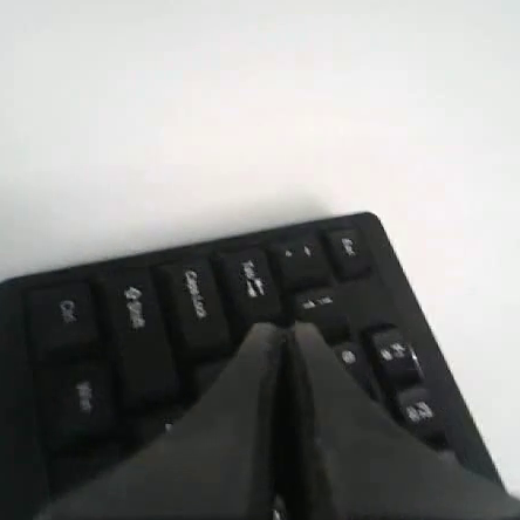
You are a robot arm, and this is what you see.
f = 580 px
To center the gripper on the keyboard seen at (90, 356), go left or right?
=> Left.
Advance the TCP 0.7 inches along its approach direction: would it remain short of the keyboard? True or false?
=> True.
